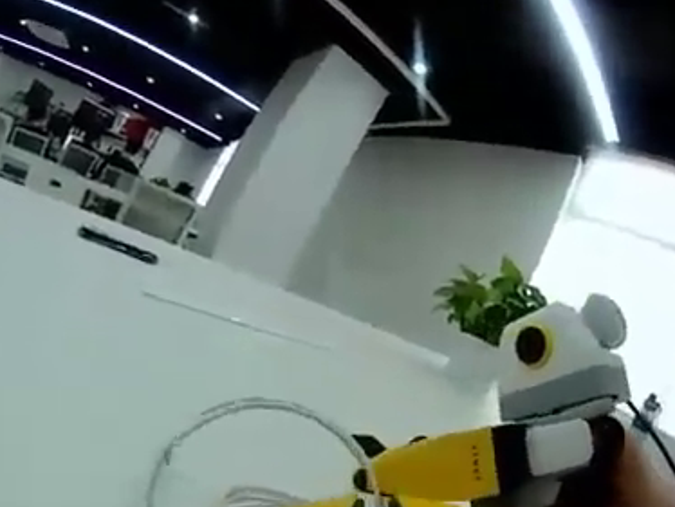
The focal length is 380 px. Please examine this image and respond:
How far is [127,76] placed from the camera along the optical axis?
15.929ft

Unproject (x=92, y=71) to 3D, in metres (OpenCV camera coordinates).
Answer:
(-3.824, -3.044, 4.580)

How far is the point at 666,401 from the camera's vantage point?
1342mm

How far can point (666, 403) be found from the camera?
133.9cm

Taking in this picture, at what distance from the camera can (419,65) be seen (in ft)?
8.616

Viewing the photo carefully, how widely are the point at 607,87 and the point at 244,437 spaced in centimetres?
231.2

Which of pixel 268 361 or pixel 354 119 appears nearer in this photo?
pixel 268 361

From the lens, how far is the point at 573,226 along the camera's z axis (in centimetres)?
215.3

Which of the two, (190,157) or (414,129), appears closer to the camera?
(414,129)

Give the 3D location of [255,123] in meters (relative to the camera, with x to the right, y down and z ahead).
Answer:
(-0.684, -1.094, 2.996)

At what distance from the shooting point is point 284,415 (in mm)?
257

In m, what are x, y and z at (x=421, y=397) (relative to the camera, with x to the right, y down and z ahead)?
(0.125, 0.215, 0.531)

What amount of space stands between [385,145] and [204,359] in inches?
142.57

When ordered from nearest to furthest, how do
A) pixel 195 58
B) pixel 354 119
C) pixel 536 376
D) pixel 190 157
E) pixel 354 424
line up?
pixel 536 376
pixel 354 424
pixel 354 119
pixel 195 58
pixel 190 157

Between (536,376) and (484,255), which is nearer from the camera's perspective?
(536,376)

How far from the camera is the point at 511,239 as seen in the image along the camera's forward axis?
2.376 meters

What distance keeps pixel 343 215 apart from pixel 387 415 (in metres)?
3.274

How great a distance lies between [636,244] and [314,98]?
2.408m

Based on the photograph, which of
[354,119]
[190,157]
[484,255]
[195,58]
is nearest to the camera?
[484,255]

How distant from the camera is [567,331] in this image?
0.179 meters

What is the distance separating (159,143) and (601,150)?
541.3 centimetres

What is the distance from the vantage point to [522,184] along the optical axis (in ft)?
8.123

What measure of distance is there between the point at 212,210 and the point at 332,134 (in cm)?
109.5
